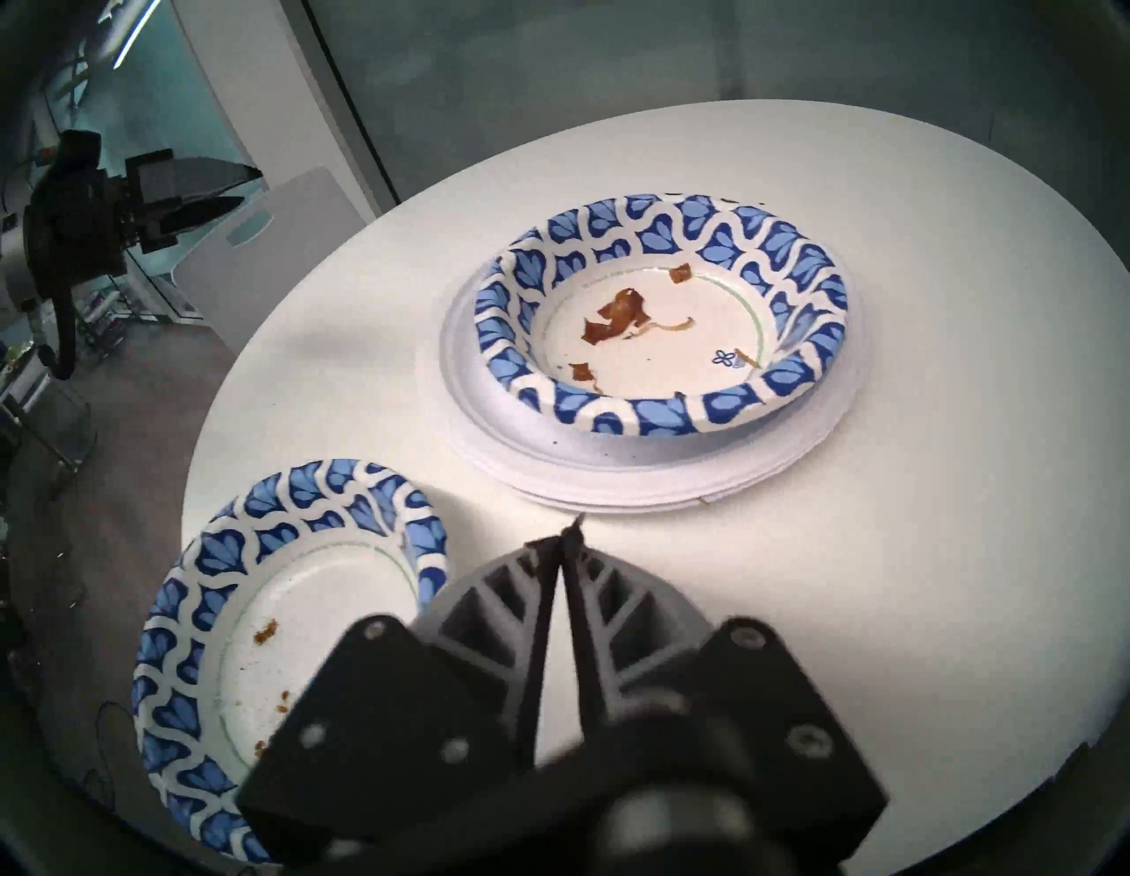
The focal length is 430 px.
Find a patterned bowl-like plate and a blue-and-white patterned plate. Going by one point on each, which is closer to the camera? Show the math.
Patterned bowl-like plate: pixel (637, 315), depth ≈ 25.5 cm
Blue-and-white patterned plate: pixel (331, 542), depth ≈ 22.5 cm
Compare the depths: 22.5 < 25.5
Closer to the camera: blue-and-white patterned plate
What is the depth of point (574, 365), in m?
0.240
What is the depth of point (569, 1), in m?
0.641
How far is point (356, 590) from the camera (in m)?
0.208
